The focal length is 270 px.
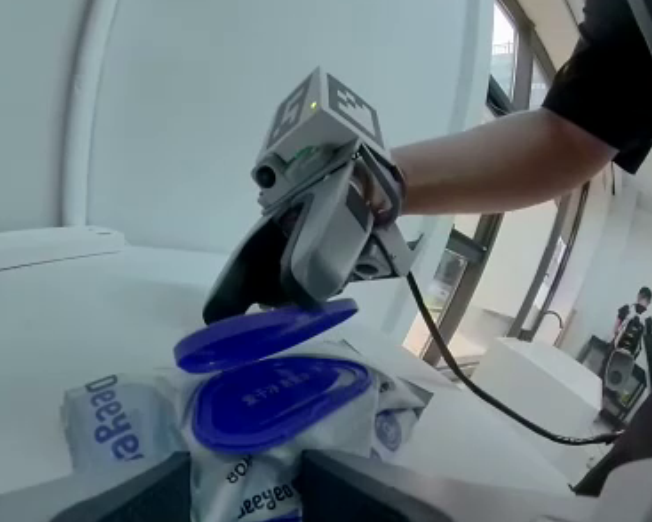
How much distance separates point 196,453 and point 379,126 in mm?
241

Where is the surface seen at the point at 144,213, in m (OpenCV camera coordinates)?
(-0.324, -0.102, 0.426)

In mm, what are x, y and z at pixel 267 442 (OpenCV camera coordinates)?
(-18, 67, 83)

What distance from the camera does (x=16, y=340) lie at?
102mm

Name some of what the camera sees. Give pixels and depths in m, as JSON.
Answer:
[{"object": "pack", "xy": [114, 419], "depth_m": 0.073}, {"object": "blue oval lid", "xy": [265, 336], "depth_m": 0.109}]

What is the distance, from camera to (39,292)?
16.7 centimetres

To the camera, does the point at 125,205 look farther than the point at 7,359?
Yes

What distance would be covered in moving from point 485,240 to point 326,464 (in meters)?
1.862

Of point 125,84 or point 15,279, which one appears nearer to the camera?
point 15,279

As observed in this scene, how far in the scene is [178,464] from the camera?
60 millimetres

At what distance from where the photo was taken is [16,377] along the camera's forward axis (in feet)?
0.258

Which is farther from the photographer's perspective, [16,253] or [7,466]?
[16,253]

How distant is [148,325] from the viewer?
0.631ft

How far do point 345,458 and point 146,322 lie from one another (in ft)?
0.680

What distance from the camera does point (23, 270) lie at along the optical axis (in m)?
0.190

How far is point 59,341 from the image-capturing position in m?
0.124

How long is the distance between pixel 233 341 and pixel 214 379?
0.019 m

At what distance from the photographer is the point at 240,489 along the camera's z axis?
7.3 cm
